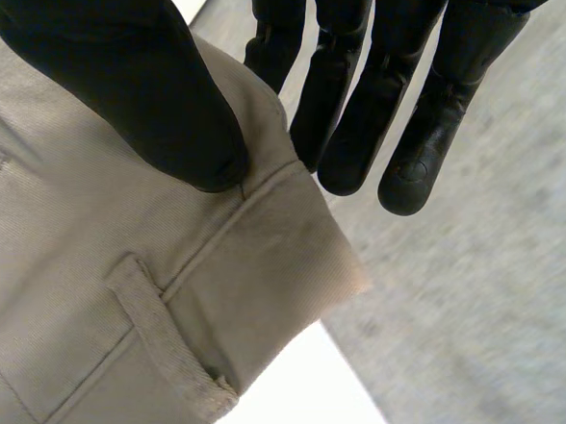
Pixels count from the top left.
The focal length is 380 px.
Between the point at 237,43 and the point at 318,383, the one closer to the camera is the point at 318,383.
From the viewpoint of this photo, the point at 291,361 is 21.7 inches away.
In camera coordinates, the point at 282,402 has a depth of 19.0 inches.
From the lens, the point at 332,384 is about 23.0 inches away.
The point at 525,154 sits 20.9 inches from the camera.
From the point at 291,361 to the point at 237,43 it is 25.9 inches.
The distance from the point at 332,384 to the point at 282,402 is 5.2 inches.
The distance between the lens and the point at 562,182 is 20.0 inches.
